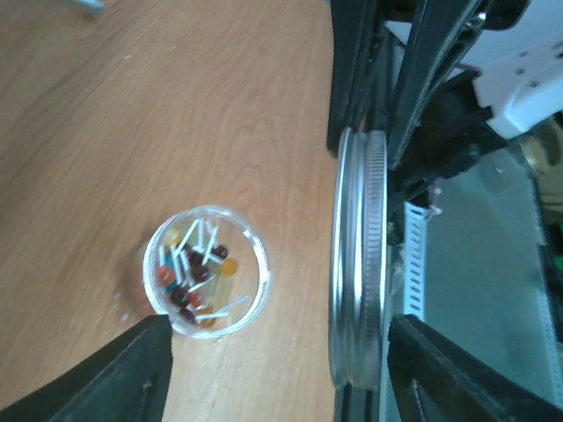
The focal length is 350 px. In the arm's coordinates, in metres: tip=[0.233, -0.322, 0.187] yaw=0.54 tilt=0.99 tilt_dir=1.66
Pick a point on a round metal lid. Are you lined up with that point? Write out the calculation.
Round metal lid: pixel (356, 294)
Spot straight below the gripper: (280, 336)
Error right in the image ≈ 0.005 m
Error up in the image ≈ 0.008 m
Image right, in the arm's axes = (cos(yaw), sin(yaw)) = (cos(0.54), sin(0.54)) = (0.858, 0.514)
Image up, in the arm's axes = (-sin(yaw), cos(yaw)) = (-0.514, 0.858)
Move = error right × image right + error up × image up = 0.005 × (0.858, 0.514) + 0.008 × (-0.514, 0.858) = (0.000, 0.009) m
New position = tip + move = (0.233, -0.322) + (0.000, 0.009) = (0.233, -0.313) m
Length of the move = √(0.000² + 0.009²) = 0.009 m
Lined up (within 0.02 m)? 0.009 < 0.02, so yes
